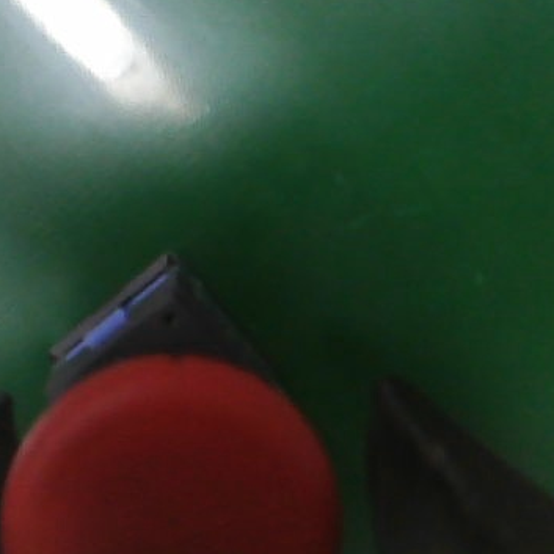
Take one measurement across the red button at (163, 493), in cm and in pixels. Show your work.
Real span ≈ 4.0 cm
Opposite edges: (5, 493), (336, 493)
Span in the image = 336 - 5 = 331 px
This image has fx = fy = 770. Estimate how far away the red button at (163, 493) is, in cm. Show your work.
Depth = focal length * real span / span in the image = 770 * 4.0 / 331 = 9.3 cm
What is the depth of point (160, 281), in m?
0.14
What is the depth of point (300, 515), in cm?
9.3
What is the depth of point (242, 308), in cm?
15.7
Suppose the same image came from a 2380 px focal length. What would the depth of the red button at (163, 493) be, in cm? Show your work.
Depth = focal length * real span / span in the image = 2380 * 4.0 / 331 = 28.8 cm
